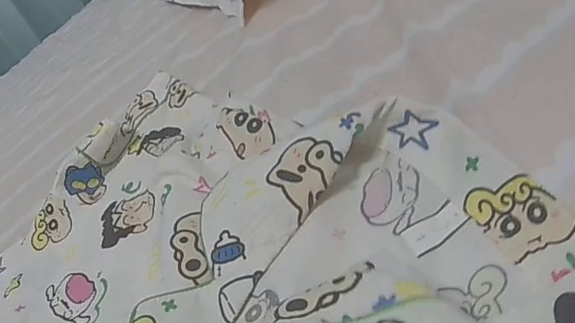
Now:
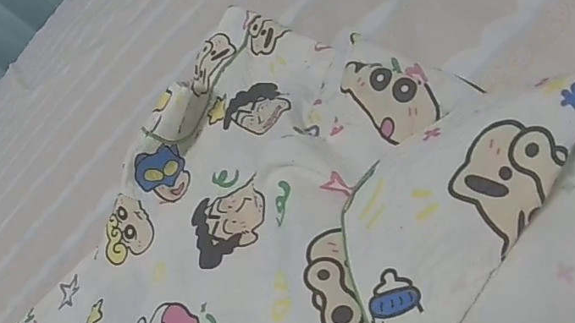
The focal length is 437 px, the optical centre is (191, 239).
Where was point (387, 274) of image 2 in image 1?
[223, 234]
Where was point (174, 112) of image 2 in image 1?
[103, 139]
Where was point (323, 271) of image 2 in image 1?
[184, 238]
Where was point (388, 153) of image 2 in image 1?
[237, 164]
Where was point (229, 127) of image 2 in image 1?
[140, 153]
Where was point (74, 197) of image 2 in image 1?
[10, 206]
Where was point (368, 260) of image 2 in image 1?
[213, 227]
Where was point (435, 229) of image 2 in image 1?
[255, 204]
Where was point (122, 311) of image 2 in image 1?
[36, 281]
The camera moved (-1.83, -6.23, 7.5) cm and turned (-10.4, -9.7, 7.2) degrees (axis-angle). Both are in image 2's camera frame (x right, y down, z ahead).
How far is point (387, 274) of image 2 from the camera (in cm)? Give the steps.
Same point in image 1: (223, 234)
Lens distortion: too large to triangulate
Depth ≈ 15.1 cm
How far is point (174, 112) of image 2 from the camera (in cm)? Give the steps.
Same point in image 1: (103, 139)
Lens distortion: small
With the camera's turn undone = (103, 139) rotated by (10.4, 9.7, -7.2) degrees = (158, 62)
Parallax in y = 62 - 112 = -50 px
Pixels from centre = 62 - 239 = -177 px
Depth = (focal length × move down - pixels from centre × move ahead) / parallax = (437 × (-6.23) - (-177) × 7.5) / (-50) = (-2722.51 - (-1327.5)) / (-50) = -1395.01 / (-50) = 27.9 cm
